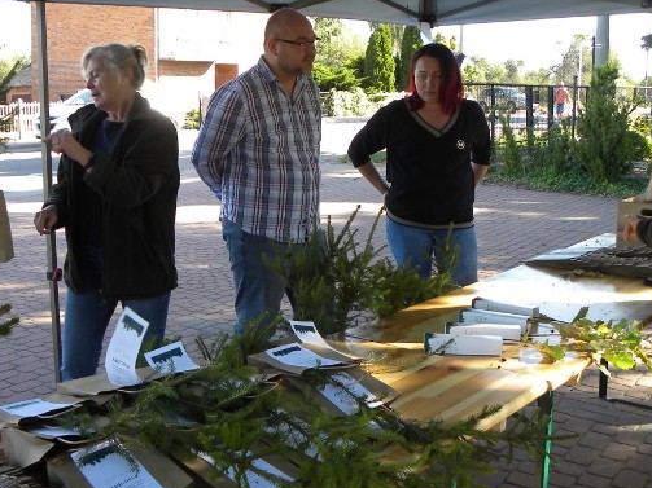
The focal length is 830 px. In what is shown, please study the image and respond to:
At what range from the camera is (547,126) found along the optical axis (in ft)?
57.5

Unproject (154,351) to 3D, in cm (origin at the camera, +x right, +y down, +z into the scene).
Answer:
(-45, 28, 213)

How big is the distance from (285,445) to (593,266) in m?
2.60

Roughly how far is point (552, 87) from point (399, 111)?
13.7 metres

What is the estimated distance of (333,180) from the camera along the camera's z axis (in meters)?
16.2

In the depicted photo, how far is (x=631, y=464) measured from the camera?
13.6 feet

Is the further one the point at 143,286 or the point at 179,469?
the point at 143,286

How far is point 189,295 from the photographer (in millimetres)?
7540

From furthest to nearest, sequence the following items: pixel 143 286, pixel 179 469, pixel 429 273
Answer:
1. pixel 429 273
2. pixel 143 286
3. pixel 179 469

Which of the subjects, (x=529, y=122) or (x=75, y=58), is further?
(x=75, y=58)

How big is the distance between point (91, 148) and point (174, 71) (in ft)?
116

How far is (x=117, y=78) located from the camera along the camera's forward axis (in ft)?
10.5

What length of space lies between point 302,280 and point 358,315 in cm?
31

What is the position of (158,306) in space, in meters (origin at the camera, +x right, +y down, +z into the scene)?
(-0.70, 0.26, 3.40)

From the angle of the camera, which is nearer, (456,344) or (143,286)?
(456,344)

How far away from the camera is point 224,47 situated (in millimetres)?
38875

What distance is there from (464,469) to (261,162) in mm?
2035

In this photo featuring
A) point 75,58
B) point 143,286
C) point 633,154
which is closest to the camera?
point 143,286

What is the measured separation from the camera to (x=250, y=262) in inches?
144

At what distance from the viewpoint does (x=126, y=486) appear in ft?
5.42

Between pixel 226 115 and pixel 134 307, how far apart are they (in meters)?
0.91

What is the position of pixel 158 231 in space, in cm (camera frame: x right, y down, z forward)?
(-68, -5, 331)

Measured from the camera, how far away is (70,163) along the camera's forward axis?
3304 mm
